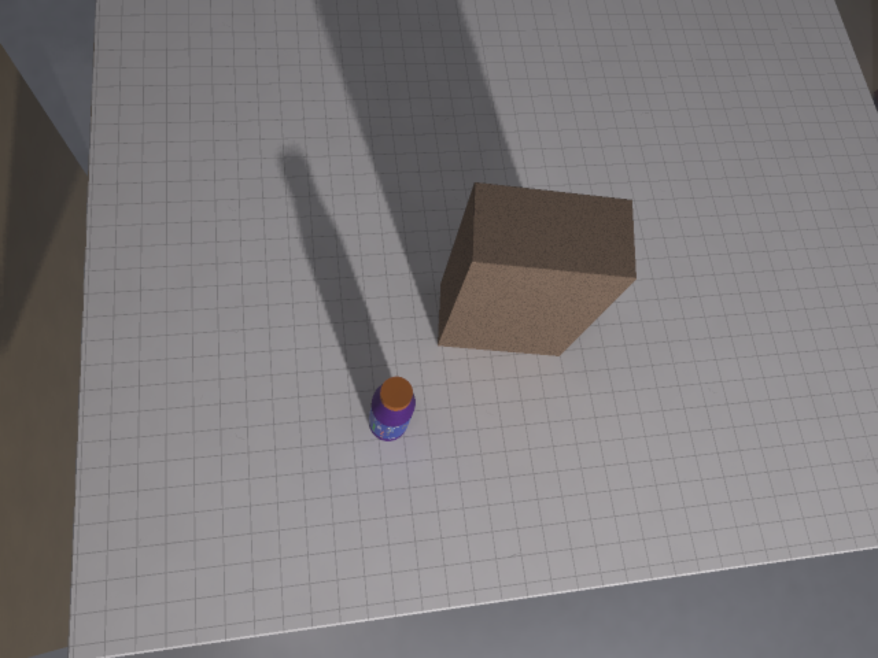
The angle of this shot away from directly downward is 21°.
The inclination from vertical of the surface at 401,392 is 90°.
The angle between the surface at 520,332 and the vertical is 0°.
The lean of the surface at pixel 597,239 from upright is 90°.
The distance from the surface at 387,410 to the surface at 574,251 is 22.7 centimetres.
